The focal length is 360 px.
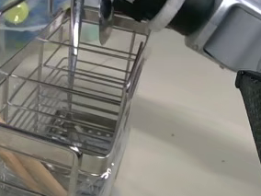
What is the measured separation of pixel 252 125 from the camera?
103 mm

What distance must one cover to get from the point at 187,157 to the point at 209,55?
147 millimetres

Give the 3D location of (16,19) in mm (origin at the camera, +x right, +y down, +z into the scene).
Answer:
(-151, -104, 463)

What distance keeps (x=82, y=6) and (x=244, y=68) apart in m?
0.144

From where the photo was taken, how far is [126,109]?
0.230 meters

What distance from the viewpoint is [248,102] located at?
0.103m

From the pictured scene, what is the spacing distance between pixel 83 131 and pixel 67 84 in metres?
0.057

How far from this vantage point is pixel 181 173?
15.04 inches

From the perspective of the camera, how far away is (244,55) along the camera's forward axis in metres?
0.279

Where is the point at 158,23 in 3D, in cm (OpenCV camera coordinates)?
(2.1, -5.7, 27.7)

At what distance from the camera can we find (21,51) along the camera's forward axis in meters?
0.229

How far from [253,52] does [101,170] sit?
164mm

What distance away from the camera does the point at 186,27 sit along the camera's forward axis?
28.4 centimetres

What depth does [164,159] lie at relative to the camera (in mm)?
395

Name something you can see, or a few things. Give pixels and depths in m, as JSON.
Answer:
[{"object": "slim metal handle", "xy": [75, 31], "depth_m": 0.315}]
